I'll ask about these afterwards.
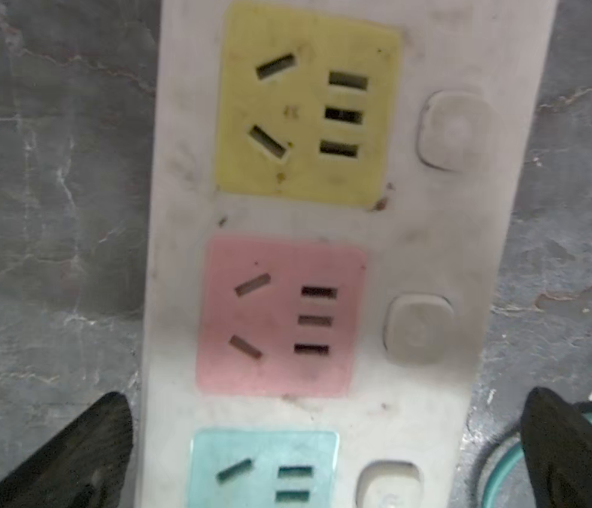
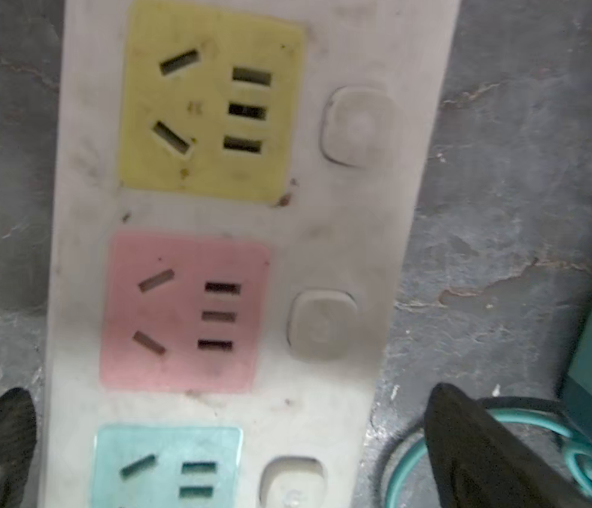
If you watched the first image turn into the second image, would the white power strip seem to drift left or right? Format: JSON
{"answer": "left"}

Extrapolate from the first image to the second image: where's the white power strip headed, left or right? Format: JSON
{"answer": "left"}

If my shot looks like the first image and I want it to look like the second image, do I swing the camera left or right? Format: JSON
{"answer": "right"}

